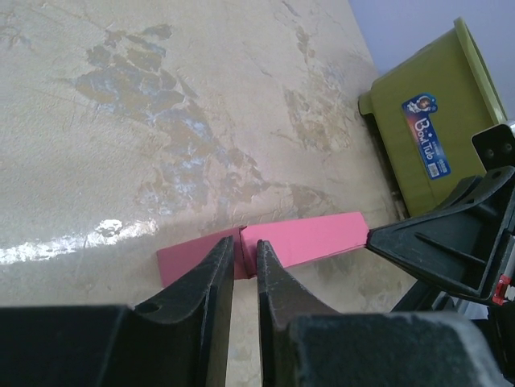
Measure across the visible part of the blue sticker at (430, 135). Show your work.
Real span ≈ 12.0 cm
Edges: (416, 96), (445, 175)
Span in pixels = √((445 - 416)² + (175 - 96)²) = 84 px
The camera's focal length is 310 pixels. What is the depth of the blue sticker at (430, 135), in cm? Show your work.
Depth = focal length × real span / span in pixels = 310 × 12.0 / 84 = 44.3 cm
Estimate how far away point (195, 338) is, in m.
0.062
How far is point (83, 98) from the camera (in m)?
0.200
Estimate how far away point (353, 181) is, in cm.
42.5
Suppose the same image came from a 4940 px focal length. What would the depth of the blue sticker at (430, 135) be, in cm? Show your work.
Depth = focal length × real span / span in pixels = 4940 × 12.0 / 84 = 705.7 cm
